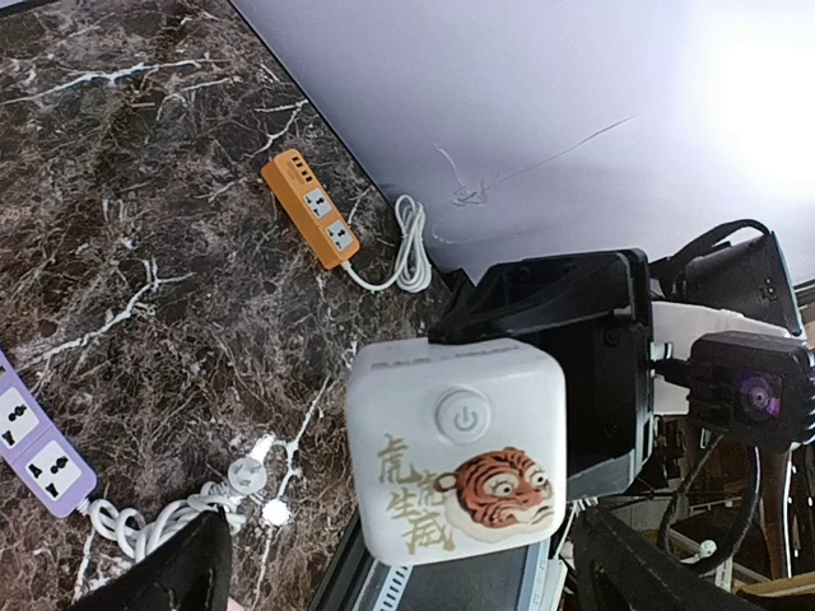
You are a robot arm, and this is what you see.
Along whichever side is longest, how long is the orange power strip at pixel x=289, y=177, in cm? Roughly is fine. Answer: 16 centimetres.
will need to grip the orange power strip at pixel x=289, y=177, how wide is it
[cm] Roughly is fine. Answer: 5 centimetres.
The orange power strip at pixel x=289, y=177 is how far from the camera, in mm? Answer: 508 millimetres.
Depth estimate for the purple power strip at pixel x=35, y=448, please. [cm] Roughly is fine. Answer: 23 centimetres.
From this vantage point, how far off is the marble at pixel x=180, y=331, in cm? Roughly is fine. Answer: 38 centimetres.
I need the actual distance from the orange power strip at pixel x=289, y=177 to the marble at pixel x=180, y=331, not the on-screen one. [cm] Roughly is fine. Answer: 23 centimetres.
